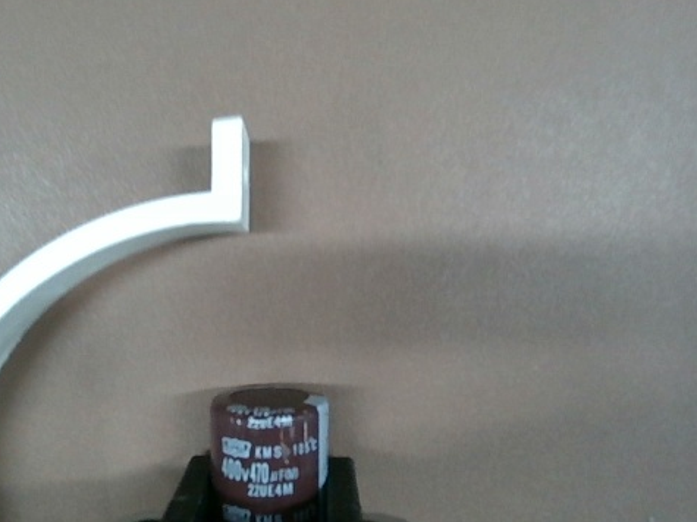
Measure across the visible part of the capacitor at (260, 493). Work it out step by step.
Actual span ~ 2.5 cm
Edge pixels: (217, 493), (320, 493)
Span in pixels = 320 - 217 = 103 px
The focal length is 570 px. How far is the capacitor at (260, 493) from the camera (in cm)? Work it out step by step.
Distance from the camera = focal length * actual span / span in pixels = 570 * 2.5 / 103 = 13.8 cm
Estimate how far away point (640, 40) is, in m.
0.163
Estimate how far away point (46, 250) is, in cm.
13.3
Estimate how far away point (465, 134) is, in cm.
16.2
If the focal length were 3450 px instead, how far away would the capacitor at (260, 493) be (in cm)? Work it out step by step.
Distance from the camera = focal length * actual span / span in pixels = 3450 * 2.5 / 103 = 83.7 cm
